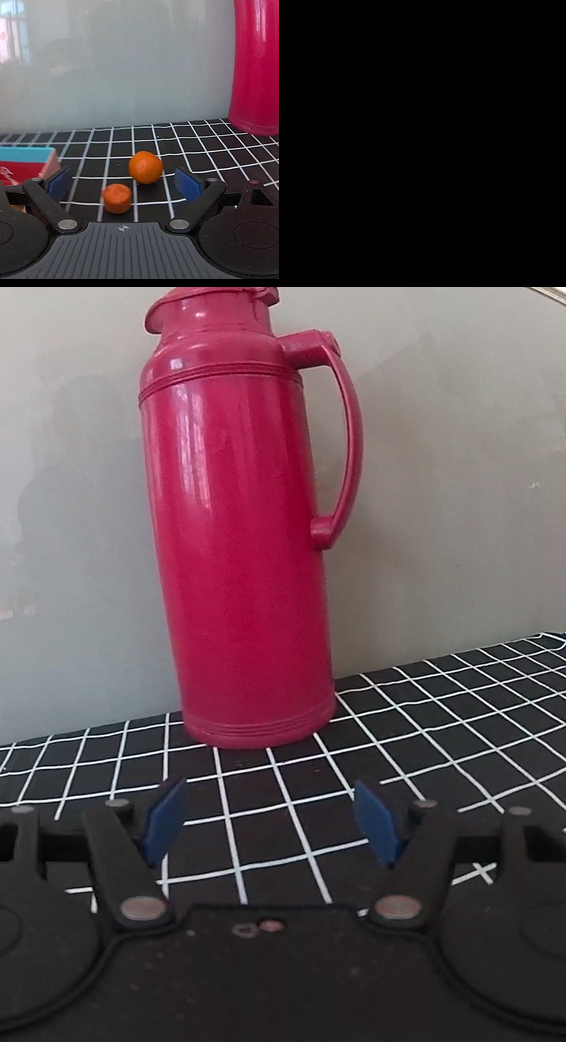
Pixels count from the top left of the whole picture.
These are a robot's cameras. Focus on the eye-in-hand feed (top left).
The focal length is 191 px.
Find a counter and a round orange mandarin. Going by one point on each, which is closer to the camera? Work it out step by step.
Counter: at (213, 149), depth ≈ 28.2 cm
Round orange mandarin: at (146, 167), depth ≈ 21.1 cm
Comparison: 21.1 < 28.2
Answer: round orange mandarin
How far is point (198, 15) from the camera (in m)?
0.322
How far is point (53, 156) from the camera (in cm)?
19.7
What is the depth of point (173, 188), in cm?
21.7
